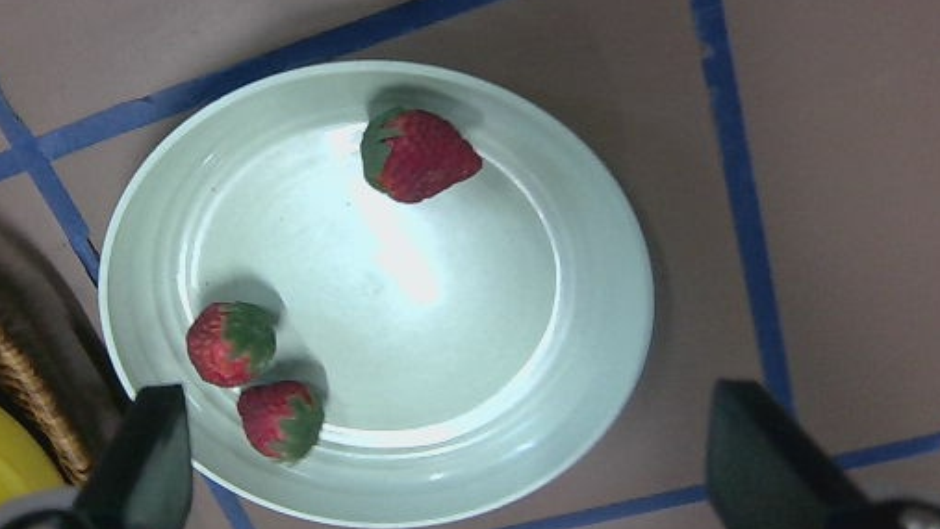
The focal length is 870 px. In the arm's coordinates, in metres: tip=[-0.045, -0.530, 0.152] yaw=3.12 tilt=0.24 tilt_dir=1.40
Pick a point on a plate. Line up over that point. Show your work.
Plate: at (501, 307)
Going straight down, the gripper lands at: (441, 143)
Gap right in the image ≈ 0.024 m
Gap up in the image ≈ -0.076 m
Image right, in the arm's axes = (cos(yaw), sin(yaw)) = (cos(3.12), sin(3.12)) = (-1.000, 0.022)
Image up, in the arm's axes = (-sin(yaw), cos(yaw)) = (-0.022, -1.000)
Move = gap right × image right + gap up × image up = 0.024 × (-1.000, 0.022) + (-0.076) × (-0.022, -1.000) = (-0.022, 0.077) m
New position = tip + move = (-0.045, -0.530) + (-0.022, 0.077) = (-0.067, -0.453) m
Length of the move = √((-0.022)² + 0.077²) = 0.080 m
Lined up before the move (within 0.02 m)? 0.080 ≥ 0.02, so no
